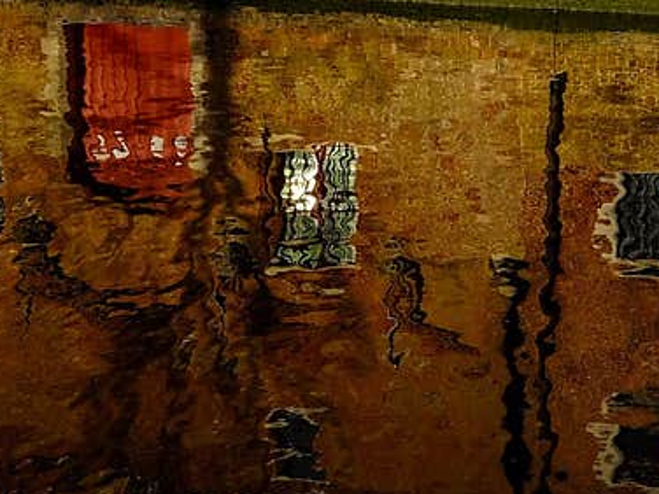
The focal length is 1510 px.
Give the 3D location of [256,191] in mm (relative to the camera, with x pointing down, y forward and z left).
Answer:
(-349, 9547, 457)

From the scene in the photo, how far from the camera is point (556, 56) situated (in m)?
14.1

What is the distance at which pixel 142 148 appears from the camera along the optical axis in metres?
10.6

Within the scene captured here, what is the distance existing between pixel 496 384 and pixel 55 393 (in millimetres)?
1895

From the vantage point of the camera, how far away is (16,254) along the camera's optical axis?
8372 mm

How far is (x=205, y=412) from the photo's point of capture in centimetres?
636

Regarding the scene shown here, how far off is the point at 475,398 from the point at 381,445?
24.3 inches

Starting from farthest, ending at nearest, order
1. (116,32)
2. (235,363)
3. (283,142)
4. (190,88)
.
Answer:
1. (116,32)
2. (190,88)
3. (283,142)
4. (235,363)

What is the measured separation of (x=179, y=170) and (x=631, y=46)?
20.5ft

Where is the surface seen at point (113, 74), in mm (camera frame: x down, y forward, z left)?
(-1492, 13077, 1867)

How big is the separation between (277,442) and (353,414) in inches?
16.1

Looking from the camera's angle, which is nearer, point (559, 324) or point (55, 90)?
point (559, 324)

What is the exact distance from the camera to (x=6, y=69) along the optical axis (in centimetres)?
1330

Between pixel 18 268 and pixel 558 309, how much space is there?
2858 mm

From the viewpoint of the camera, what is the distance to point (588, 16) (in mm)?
16458

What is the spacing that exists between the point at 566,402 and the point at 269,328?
1568 mm

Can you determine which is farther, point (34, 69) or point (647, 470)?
point (34, 69)

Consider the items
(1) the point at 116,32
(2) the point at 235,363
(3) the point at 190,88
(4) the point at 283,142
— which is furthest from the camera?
(1) the point at 116,32

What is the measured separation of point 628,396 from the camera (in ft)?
21.3

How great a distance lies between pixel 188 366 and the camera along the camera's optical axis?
22.4 ft

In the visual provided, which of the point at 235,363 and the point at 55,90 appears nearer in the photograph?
the point at 235,363

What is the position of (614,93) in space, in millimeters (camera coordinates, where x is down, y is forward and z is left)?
(-1270, 12402, -2366)

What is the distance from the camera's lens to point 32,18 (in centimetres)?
1597
